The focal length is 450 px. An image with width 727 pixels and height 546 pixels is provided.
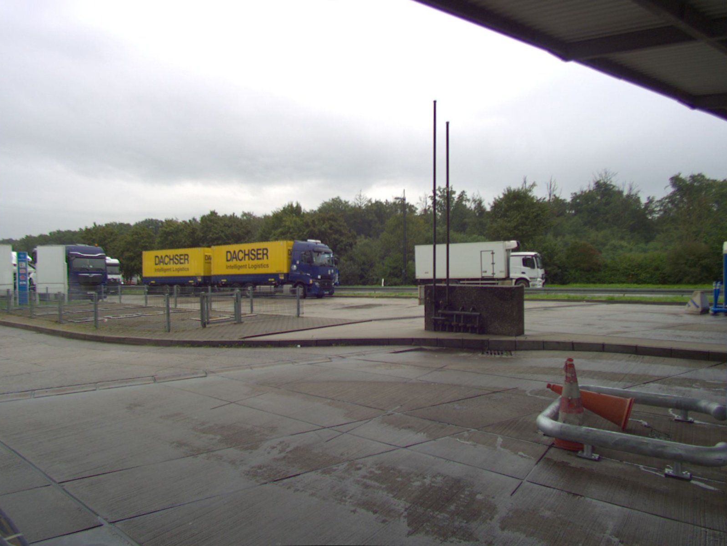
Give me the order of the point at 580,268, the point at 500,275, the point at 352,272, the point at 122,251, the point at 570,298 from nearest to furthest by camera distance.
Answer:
the point at 570,298, the point at 500,275, the point at 580,268, the point at 352,272, the point at 122,251

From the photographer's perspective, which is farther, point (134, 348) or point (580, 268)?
point (580, 268)

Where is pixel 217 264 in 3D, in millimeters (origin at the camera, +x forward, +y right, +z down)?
(34861, -11439, -632)

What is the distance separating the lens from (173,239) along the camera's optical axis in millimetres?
61099

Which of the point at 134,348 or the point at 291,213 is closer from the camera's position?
the point at 134,348

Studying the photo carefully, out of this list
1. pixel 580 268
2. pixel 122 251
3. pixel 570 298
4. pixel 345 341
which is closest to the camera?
pixel 345 341

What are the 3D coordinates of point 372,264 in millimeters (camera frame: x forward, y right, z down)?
(53865, 981, -1020)

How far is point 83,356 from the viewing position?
28.5 ft

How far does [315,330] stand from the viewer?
11.3 m

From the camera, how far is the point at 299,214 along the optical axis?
5634 cm

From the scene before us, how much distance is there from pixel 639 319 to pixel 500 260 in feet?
69.7

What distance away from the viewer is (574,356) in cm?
818

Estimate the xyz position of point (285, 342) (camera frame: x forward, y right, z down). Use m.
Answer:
(9.45, -1.64, 1.42)

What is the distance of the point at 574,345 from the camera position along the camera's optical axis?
29.2 ft

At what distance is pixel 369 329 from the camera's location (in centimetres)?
1153

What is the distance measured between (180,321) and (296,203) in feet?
147

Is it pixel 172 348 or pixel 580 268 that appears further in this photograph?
pixel 580 268

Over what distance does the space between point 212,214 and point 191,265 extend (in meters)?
30.2

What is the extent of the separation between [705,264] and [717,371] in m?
35.9

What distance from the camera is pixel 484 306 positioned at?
10080mm

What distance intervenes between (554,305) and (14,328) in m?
22.0

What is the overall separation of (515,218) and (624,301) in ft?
70.3

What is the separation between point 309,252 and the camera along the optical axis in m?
30.7
